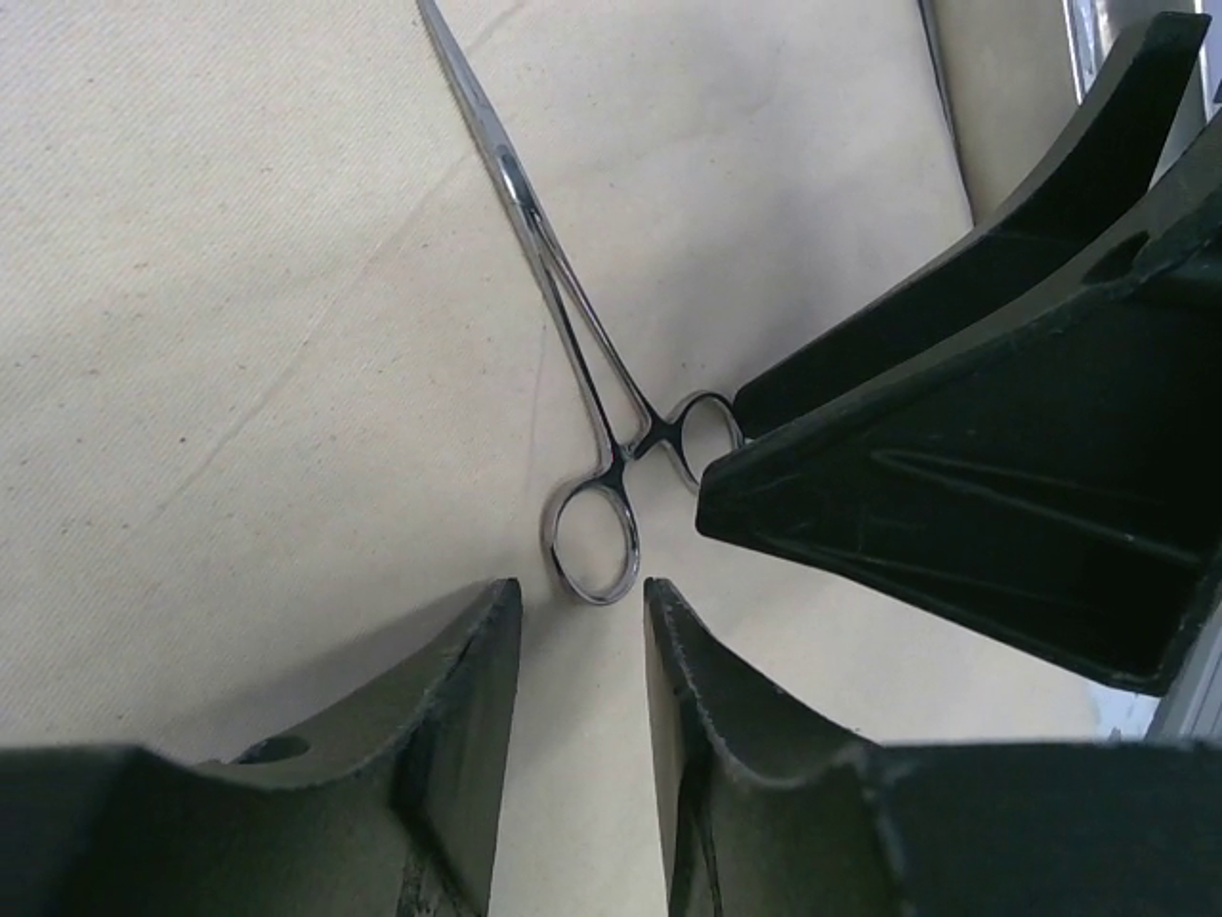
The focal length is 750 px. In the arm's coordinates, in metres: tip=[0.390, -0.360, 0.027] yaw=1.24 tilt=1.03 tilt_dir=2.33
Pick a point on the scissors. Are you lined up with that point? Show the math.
Scissors: at (554, 272)
Where the gripper would land, going straight down: (558, 582)
Gap right in the image ≈ -0.002 m
Gap up in the image ≈ 0.065 m
Image right, in the arm's axes = (cos(yaw), sin(yaw)) = (cos(1.24), sin(1.24)) = (0.325, 0.946)
Image up, in the arm's axes = (-sin(yaw), cos(yaw)) = (-0.946, 0.325)
Move = gap right · image right + gap up · image up = -0.002 · (0.325, 0.946) + 0.065 · (-0.946, 0.325) = (-0.062, 0.019) m
Target = tip + move = (0.390, -0.360) + (-0.062, 0.019) = (0.328, -0.341) m
Distance to move = √((-0.062)² + 0.019²) = 0.065 m
Lined up (within 0.02 m)? 0.065 ≥ 0.02, so no
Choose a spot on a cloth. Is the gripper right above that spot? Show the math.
Cloth: at (294, 415)
Where the gripper would land, going straight down: (558, 582)
Gap right in the image ≈ -0.053 m
Gap up in the image ≈ 0.032 m
Image right, in the arm's axes = (cos(yaw), sin(yaw)) = (cos(1.24), sin(1.24)) = (0.325, 0.946)
Image up, in the arm's axes = (-sin(yaw), cos(yaw)) = (-0.946, 0.325)
Move = gap right · image right + gap up · image up = -0.053 · (0.325, 0.946) + 0.032 · (-0.946, 0.325) = (-0.047, -0.040) m
Target = tip + move = (0.390, -0.360) + (-0.047, -0.040) = (0.343, -0.400) m
Distance to move = √((-0.047)² + (-0.040)²) = 0.062 m
Lined up (within 0.02 m)? 0.062 ≥ 0.02, so no
